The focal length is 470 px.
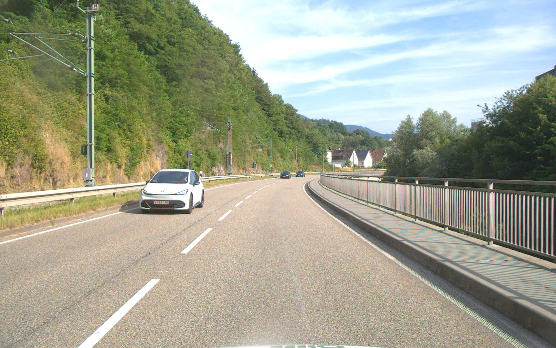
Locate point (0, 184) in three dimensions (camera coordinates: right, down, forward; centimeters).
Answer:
(-1600, 69, 2655)

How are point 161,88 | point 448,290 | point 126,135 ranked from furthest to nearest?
1. point 161,88
2. point 126,135
3. point 448,290

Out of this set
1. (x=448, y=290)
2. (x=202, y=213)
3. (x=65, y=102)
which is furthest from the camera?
(x=65, y=102)

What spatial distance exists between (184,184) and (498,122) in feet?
191

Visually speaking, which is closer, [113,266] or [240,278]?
[240,278]

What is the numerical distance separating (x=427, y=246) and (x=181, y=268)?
456cm

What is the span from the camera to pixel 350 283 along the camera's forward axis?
21.5 feet

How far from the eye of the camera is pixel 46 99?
36.1 metres

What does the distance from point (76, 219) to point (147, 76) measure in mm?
50985

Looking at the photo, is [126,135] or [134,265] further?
[126,135]

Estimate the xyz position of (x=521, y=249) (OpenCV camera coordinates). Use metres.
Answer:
(4.19, 1.32, 8.22)

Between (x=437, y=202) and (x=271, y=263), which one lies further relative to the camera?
(x=437, y=202)

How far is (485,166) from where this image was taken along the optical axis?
58.3 metres

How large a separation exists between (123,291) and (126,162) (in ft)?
138

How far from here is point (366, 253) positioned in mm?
9025

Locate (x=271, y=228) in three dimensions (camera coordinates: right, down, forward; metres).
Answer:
(-0.30, 1.50, 12.83)

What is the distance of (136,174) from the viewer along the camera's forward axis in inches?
1878

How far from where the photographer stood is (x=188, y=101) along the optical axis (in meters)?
74.4

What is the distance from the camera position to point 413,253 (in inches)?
342

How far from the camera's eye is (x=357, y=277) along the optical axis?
694cm

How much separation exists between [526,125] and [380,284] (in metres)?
51.9

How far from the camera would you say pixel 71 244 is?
31.6ft

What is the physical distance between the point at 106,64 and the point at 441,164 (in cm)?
4436
